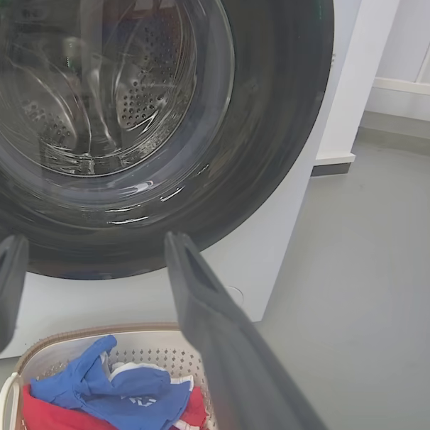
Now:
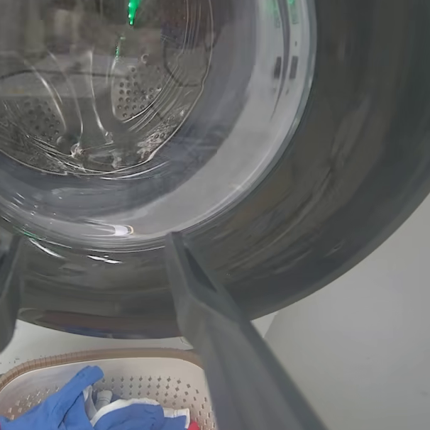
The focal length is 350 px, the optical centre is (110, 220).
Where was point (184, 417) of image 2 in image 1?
[189, 382]
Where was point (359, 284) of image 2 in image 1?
[352, 273]
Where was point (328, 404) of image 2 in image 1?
[321, 377]
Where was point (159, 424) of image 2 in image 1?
[166, 387]
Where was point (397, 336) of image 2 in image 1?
[386, 318]
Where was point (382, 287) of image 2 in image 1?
[374, 275]
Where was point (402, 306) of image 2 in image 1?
[392, 292]
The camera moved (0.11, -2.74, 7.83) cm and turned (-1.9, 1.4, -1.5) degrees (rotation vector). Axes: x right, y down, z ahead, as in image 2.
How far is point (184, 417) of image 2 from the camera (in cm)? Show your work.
Match in image 1: (189, 382)
Lens distortion: small
Without the rotation = (189, 382) rotated by (1.9, -1.4, 1.5) degrees = (175, 369)
Parallax in y = 369 - 417 = -48 px
Pixels from centre = 369 - 220 = 149 px
Depth = (focal length * move down - pixels from centre * move ahead) / parallax = (350 * (-2.74) - 149 * 7.83) / (-48) = (-959 - 1166.67) / (-48) = -2125.67 / (-48) = 44.3 cm
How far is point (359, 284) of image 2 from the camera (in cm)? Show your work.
Match in image 1: (352, 273)
Lens distortion: too large to triangulate
Depth ≈ 76.7 cm
